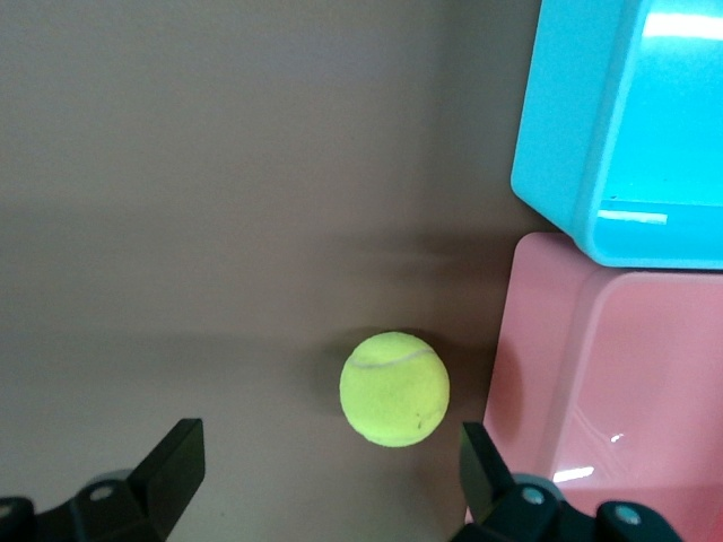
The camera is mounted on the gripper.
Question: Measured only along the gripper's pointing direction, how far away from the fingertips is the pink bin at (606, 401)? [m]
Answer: Roughly 0.137m ahead of the tips.

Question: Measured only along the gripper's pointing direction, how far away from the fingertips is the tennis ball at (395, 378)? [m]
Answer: Roughly 0.070m ahead of the tips.

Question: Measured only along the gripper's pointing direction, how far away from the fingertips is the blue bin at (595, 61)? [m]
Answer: Roughly 0.018m ahead of the tips.

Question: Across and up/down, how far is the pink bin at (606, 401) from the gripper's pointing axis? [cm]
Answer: It's 18.3cm right and 4.8cm down.

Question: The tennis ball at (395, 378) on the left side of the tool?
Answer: No.

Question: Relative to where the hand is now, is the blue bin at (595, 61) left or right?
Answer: It's right for the blue bin at (595, 61).

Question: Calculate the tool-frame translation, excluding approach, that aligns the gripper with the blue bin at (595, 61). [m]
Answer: The gripper should go 0.100m right and 0.140m up.

